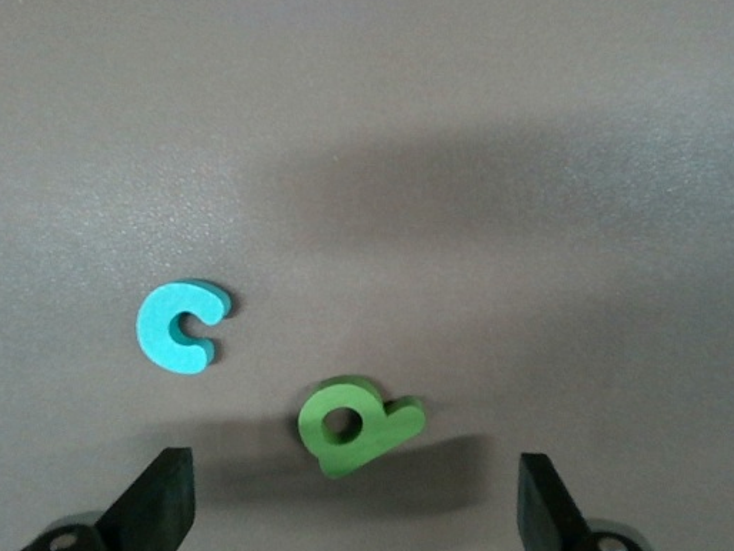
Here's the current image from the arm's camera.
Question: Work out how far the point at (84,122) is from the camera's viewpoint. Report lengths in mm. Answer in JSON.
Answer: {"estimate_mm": 151}

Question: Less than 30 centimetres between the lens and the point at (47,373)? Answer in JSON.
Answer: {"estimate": true}

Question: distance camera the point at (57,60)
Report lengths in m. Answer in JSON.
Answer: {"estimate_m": 0.149}

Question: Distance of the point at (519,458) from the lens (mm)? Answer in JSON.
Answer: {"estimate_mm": 145}

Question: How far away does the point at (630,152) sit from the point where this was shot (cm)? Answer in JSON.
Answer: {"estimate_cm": 15.1}

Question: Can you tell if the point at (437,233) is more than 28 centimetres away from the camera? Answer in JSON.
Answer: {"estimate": false}

